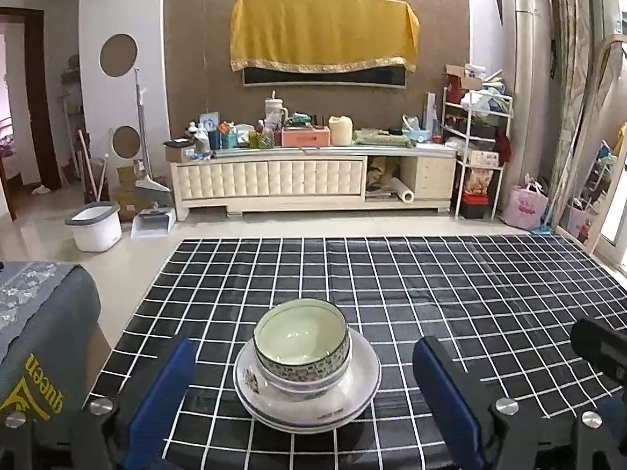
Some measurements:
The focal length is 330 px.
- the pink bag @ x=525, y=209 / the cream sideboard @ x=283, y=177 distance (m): 1.52
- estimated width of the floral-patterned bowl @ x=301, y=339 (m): 0.10
